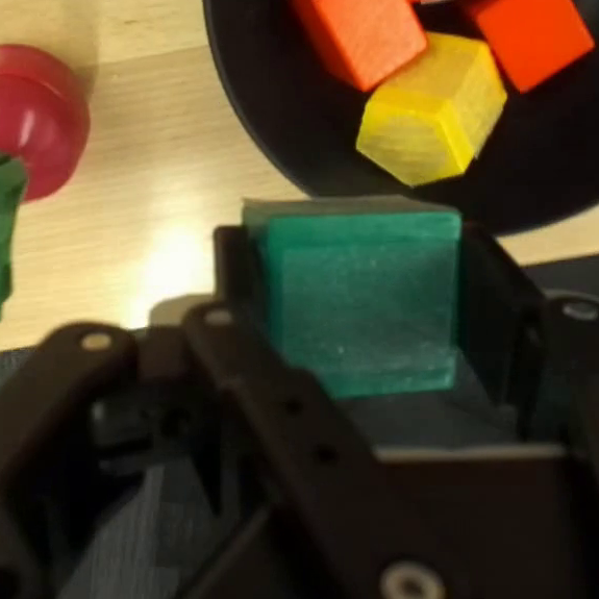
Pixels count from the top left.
Given a maximum jaw aperture of 2cm, is the yellow block at (432, 109) narrow enough to be grasped between the jaws? Yes or no? -> No
what's the camera-frame offset from the red block at (349, 2) to the yellow block at (432, 109) (left/right, up/down, forward/back)? -> 2.6cm right, 3.4cm down, 0.2cm back
